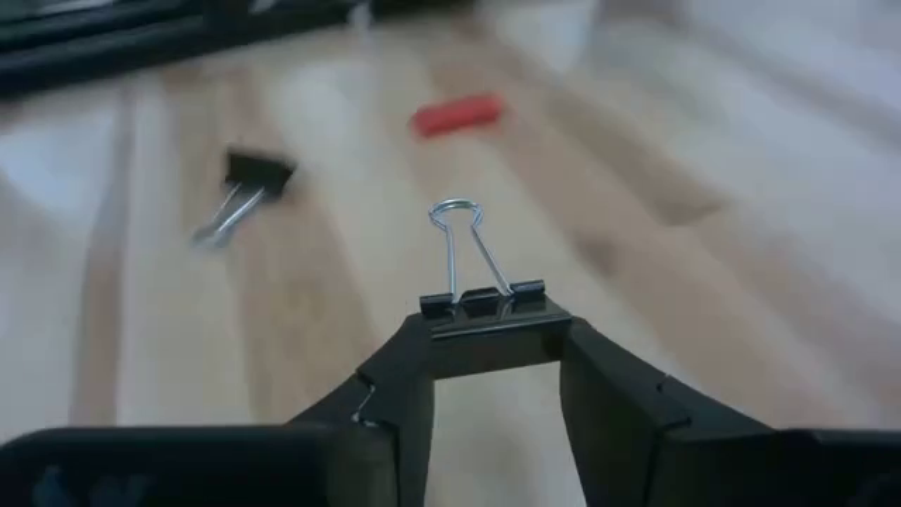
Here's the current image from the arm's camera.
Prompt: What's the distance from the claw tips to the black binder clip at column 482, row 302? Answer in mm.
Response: About 8 millimetres

